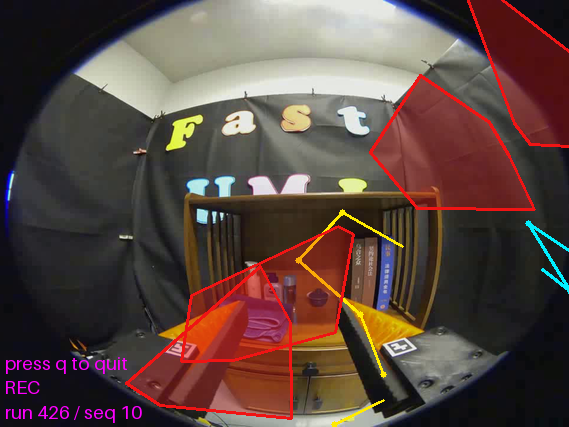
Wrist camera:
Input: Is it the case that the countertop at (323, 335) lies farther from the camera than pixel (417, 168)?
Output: nope
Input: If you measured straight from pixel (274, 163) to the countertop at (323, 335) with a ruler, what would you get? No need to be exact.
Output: Roughly 107 cm.
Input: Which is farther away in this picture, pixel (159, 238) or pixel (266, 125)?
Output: It would be pixel (266, 125).
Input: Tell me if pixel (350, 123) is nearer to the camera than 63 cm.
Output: nope
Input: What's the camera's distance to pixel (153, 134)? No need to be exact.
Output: Close to 121 cm.
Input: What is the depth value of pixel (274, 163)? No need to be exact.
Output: I'd say 118 cm.
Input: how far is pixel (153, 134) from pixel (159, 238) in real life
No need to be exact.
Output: My estimate is 99 cm.
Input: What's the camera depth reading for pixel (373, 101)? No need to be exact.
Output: I'd say 127 cm.
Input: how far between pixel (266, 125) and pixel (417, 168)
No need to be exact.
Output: They're about 112 cm apart.
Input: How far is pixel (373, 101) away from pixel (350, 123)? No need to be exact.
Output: It's about 44 cm.
